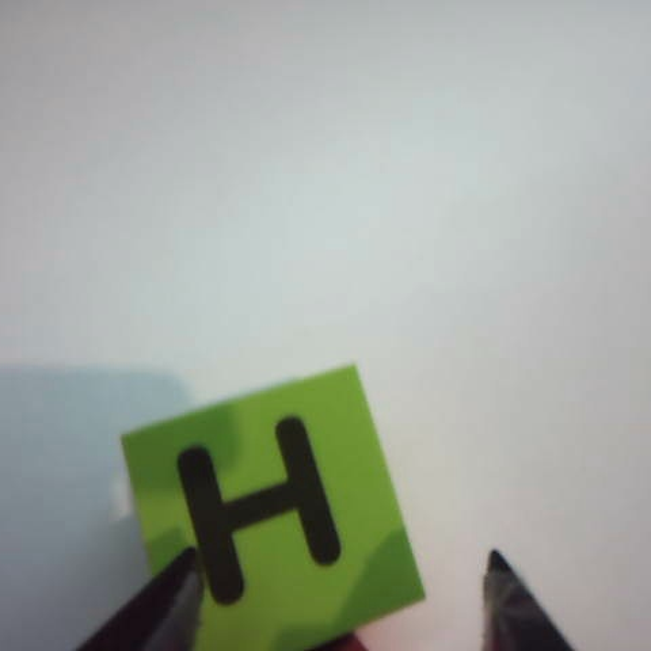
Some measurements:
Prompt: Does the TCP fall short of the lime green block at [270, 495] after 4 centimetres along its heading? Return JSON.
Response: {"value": false}

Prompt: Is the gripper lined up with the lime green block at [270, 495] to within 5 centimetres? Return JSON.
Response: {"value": true}

